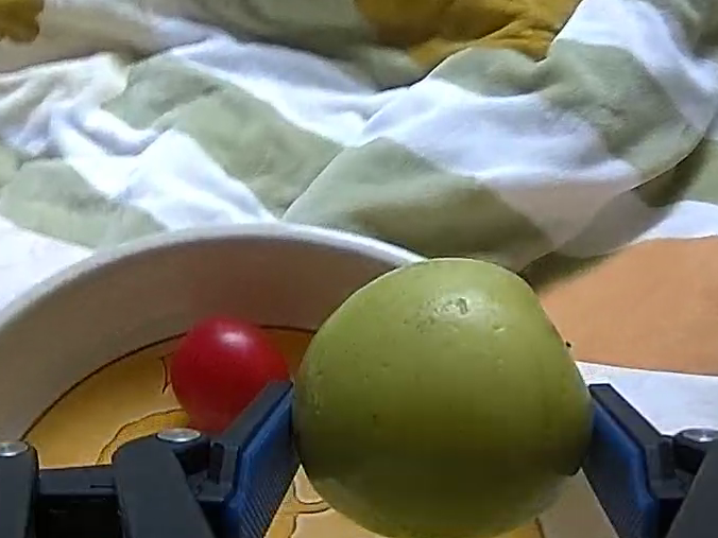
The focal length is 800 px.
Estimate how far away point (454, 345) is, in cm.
11.5
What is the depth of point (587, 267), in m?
0.432
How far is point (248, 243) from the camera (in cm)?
21.1
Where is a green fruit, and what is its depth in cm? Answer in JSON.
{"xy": [438, 394], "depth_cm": 11.2}
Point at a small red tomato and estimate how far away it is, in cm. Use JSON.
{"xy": [225, 361], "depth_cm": 19.4}
